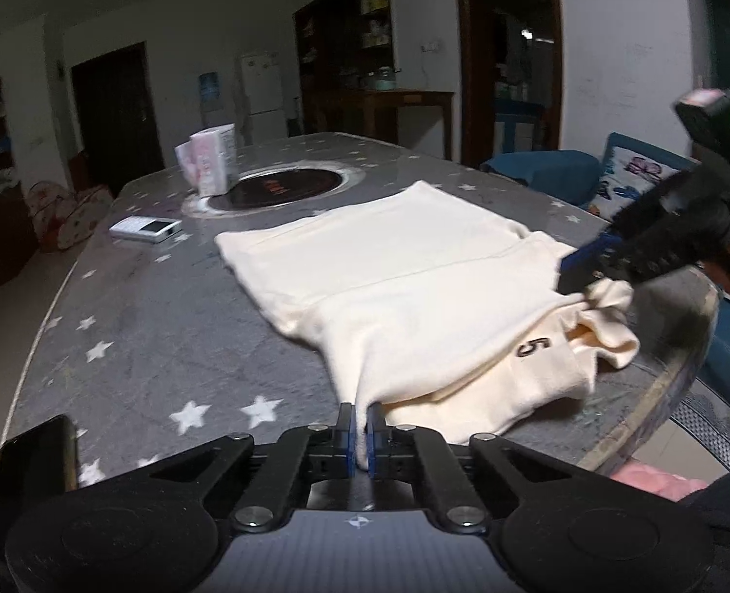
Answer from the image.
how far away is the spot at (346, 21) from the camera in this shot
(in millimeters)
Around 3172mm.
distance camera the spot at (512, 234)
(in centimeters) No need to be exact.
The depth is 35cm.
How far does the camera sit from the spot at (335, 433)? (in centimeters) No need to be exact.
Close to 11cm.
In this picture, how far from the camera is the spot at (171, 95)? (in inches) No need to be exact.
144in from the camera.
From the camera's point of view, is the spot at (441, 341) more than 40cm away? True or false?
false
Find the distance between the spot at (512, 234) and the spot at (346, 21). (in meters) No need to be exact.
Best guess: 4.14m.
